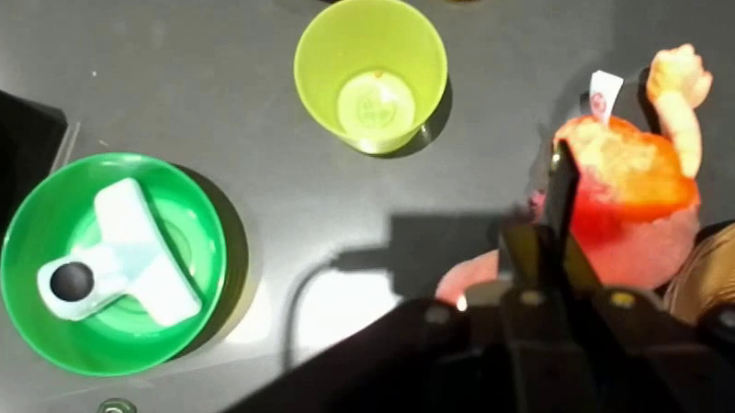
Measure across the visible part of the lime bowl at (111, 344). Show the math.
Actual size ≈ 12.1 cm
Edges: (113, 153), (113, 375)
Size in the image = 375 - 153 = 222 px
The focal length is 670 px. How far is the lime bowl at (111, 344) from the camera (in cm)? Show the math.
Depth = focal length * actual size / size in the image = 670 * 12.1 / 222 = 36.5 cm
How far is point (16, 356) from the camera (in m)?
0.40
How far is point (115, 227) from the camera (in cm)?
38.4
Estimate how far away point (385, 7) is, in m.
0.35
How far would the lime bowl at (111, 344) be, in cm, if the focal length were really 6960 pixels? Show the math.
Depth = focal length * actual size / size in the image = 6960 * 12.1 / 222 = 379.4 cm
